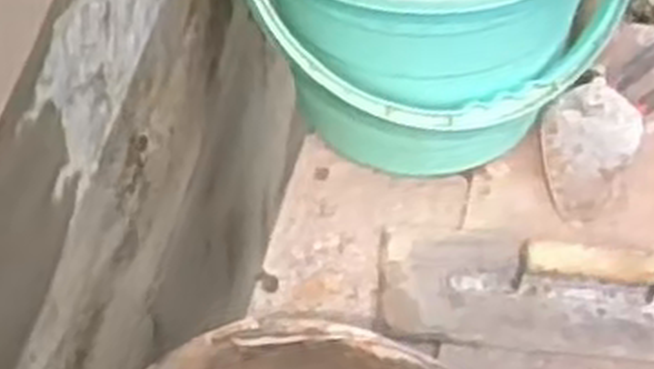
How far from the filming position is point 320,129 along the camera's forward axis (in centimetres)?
104.5

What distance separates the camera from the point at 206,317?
135.1cm

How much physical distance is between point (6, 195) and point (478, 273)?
52.3 centimetres

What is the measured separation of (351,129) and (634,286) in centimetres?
26.6

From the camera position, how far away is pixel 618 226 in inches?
39.41

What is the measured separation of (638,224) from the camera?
1003mm

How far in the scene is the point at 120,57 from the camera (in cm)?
67.6

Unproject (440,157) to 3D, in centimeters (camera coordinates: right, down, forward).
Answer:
(9.9, -2.5, 102.9)

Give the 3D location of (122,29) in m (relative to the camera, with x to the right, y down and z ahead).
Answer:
(-0.122, -0.093, 0.673)

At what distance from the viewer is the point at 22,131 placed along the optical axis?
0.536 m

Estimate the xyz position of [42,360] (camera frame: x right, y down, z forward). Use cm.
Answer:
(-18.4, 11.4, 72.6)

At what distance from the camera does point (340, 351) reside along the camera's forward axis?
781mm

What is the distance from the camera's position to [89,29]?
60.5cm

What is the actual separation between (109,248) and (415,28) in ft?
0.936

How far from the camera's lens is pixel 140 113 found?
86.1 centimetres
